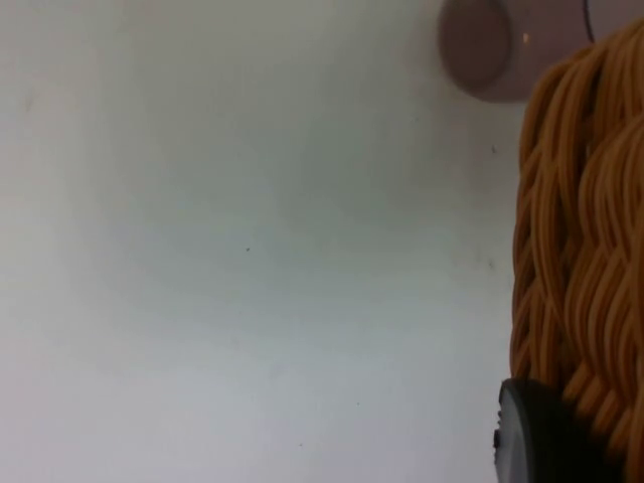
sensor-to-point 65,92 distance: 9.2 inches
further back: point 4,100 or point 397,351: point 397,351
closer: point 294,107 or point 491,313: point 294,107
point 44,400 z-depth: 9.7 inches
depth of point 135,110: 9.6 inches
dist point 491,313 to point 135,110: 8.3 inches
